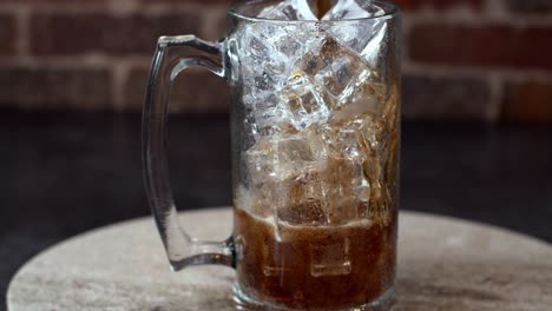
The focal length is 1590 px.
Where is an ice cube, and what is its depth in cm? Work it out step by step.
Pixel: (334, 67)
Edge pixels: (306, 54), (365, 78)
Size in pixels = sqrt((365 - 306)^2 + (78 - 54)^2) = 64 px
Actual size ≈ 3.6 cm
Depth = focal length * actual size / size in pixels = 1590 * 3.6 / 64 = 89.4 cm
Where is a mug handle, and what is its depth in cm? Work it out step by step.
Pixel: (158, 149)
Edge pixels: (170, 38), (179, 269)
Size in pixels = sqrt((179 - 170)^2 + (269 - 38)^2) = 231 px
Actual size ≈ 14.0 cm
Depth = focal length * actual size / size in pixels = 1590 * 14.0 / 231 = 96.4 cm
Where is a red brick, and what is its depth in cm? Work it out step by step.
Pixel: (105, 33)
Edge pixels: (32, 37), (198, 27)
Size in pixels = sqrt((198 - 32)^2 + (37 - 27)^2) = 166 px
Actual size ≈ 18.0 cm
Depth = focal length * actual size / size in pixels = 1590 * 18.0 / 166 = 172.4 cm
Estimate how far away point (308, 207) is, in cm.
91.1
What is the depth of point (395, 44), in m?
0.932
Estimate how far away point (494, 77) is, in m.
1.690
